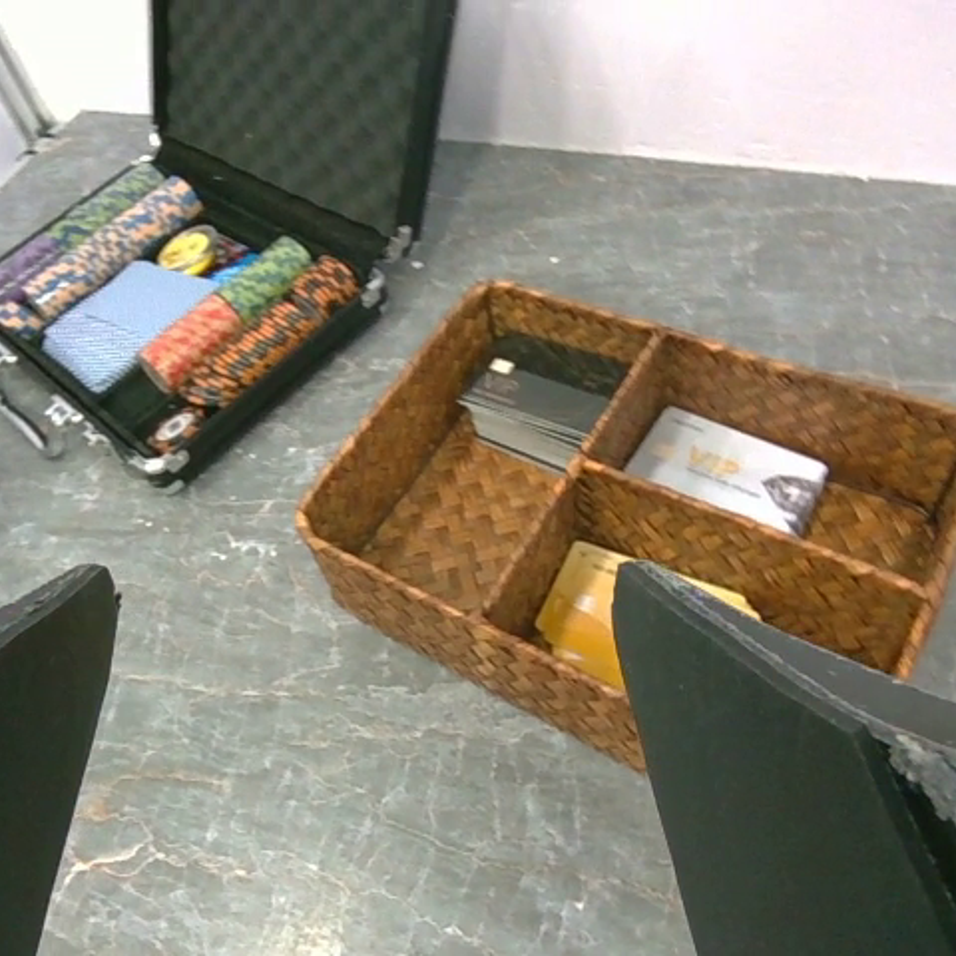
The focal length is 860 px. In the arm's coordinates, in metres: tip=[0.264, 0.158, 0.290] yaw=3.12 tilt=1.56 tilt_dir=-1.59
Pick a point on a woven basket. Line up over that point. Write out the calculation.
Woven basket: pixel (441, 526)
Going straight down, the gripper lands at: (512, 924)
Offset right in the image ≈ -0.019 m
Offset up in the image ≈ 0.203 m
Image right, in the arm's axes = (cos(yaw), sin(yaw)) = (cos(3.12), sin(3.12)) = (-1.000, 0.022)
Image up, in the arm's axes = (-sin(yaw), cos(yaw)) = (-0.022, -1.000)
Move = offset right × image right + offset up × image up = -0.019 × (-1.000, 0.022) + 0.203 × (-0.022, -1.000) = (0.015, -0.203) m
Target = tip + move = (0.264, 0.158) + (0.015, -0.203) = (0.279, -0.045) m
Distance to move = √(0.015² + (-0.203)²) = 0.204 m
Lined up already (within 0.02 m)? 0.204 ≥ 0.02, so no
